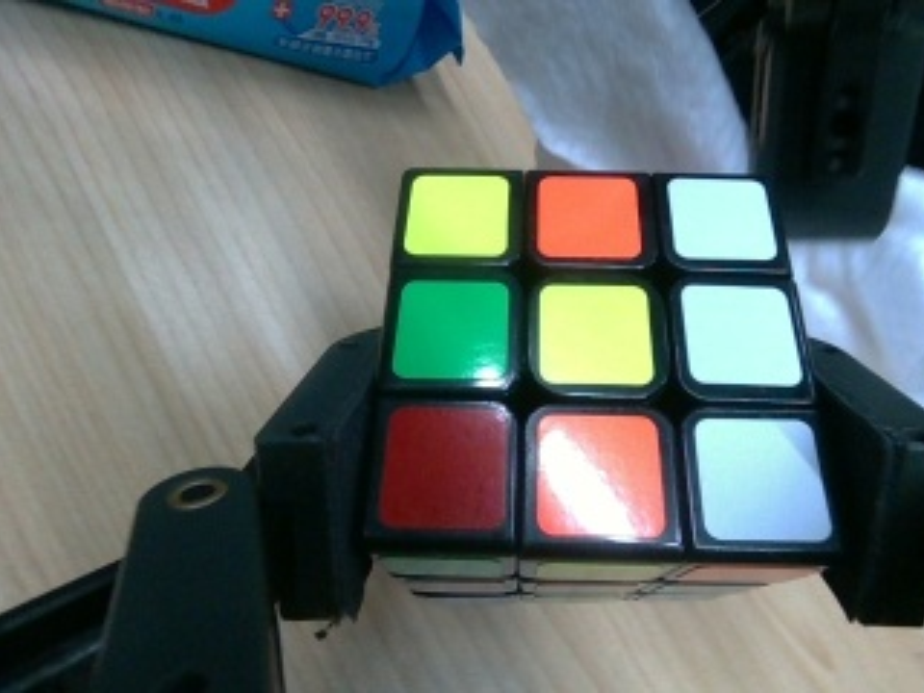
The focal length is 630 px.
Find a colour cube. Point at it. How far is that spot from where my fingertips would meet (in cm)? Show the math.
Where the fingertips would meet: pixel (565, 382), depth ≈ 11.2 cm
Colour cube: pixel (599, 469), depth ≈ 6.6 cm
Forward = object depth − fingertip depth = 6.6 − 11.2 = -4.6 cm
Right of the fingertips ≈ 0.0 cm
Down from the fingertips ≈ 0.7 cm
Total distance = √(forward² + right² + down²) = √((-4.6)² + 0.0² + 0.7²) = 4.7 cm
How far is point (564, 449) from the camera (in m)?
0.07
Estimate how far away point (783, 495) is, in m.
0.07
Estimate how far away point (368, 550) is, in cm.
6.5
